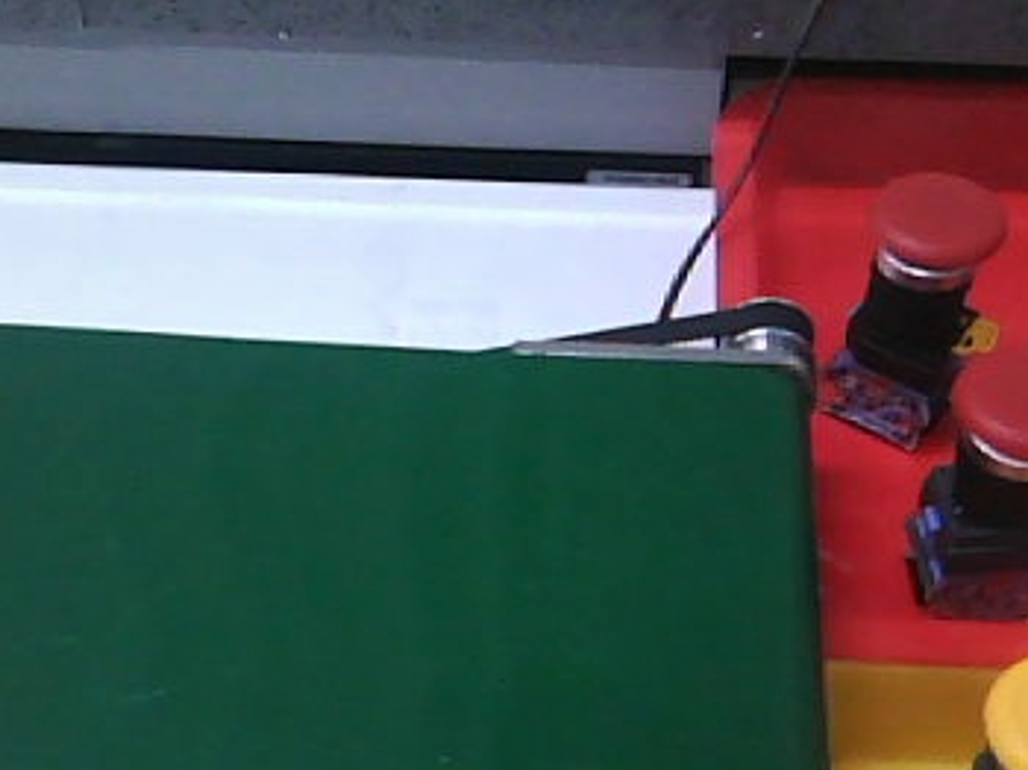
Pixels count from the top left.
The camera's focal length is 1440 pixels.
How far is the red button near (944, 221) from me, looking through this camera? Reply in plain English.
The red button near (944, 221) appears at a camera distance of 39.7 centimetres.
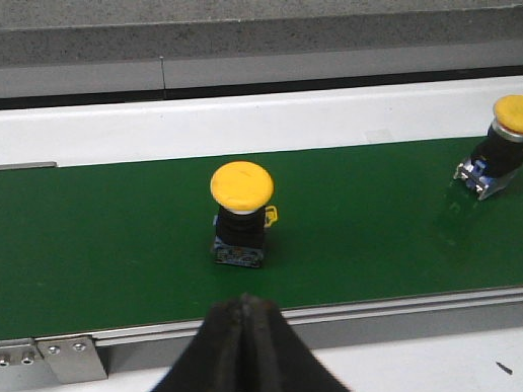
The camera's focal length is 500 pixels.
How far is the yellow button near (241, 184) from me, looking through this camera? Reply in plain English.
The yellow button near (241, 184) appears at a camera distance of 29.3 centimetres.
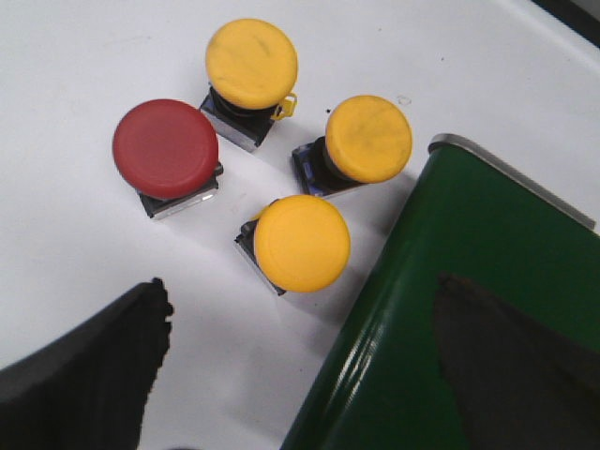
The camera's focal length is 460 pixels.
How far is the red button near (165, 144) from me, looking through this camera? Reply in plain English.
The red button near (165, 144) appears at a camera distance of 17.2 centimetres.
